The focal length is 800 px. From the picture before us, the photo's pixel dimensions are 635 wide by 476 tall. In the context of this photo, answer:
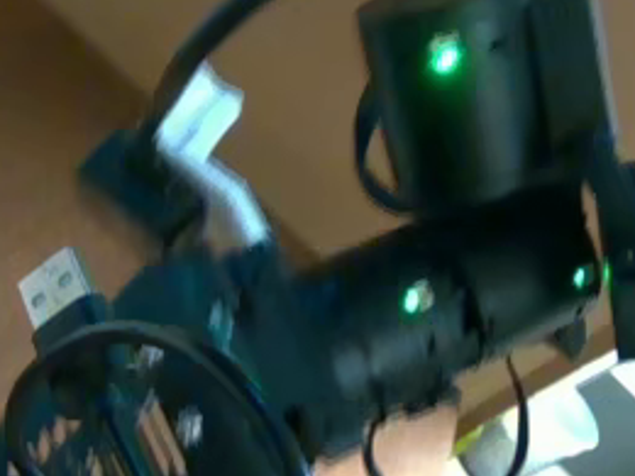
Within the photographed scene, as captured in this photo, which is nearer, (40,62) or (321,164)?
(40,62)

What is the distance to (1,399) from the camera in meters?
0.55

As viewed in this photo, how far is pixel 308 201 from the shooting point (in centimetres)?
92.9

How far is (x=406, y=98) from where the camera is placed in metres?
0.24

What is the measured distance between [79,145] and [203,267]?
626 millimetres

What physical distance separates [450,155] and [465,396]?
77.1 cm

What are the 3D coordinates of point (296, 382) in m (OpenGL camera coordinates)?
(-0.006, -0.039, -0.213)

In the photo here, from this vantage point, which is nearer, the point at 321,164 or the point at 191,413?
the point at 191,413

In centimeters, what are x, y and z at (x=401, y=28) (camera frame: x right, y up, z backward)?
(2.4, 5.9, -22.9)

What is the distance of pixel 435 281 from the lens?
252mm

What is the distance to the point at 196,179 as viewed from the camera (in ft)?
0.84

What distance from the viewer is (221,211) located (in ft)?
0.83

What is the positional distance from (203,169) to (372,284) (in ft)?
0.22

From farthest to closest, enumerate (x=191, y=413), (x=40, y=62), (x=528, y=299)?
(x=40, y=62)
(x=528, y=299)
(x=191, y=413)

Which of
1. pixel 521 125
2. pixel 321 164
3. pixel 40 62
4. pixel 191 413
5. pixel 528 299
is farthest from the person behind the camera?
pixel 321 164

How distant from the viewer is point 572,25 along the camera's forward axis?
0.23 m

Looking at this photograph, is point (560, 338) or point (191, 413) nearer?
point (191, 413)

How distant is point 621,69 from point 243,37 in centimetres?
38.7

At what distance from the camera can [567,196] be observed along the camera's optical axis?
0.26 m

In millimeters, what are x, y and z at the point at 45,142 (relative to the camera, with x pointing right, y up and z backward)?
(-257, 89, -758)

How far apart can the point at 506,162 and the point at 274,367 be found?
0.10 metres

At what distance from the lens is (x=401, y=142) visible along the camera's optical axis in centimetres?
24.8

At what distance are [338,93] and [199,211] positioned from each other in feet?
2.05
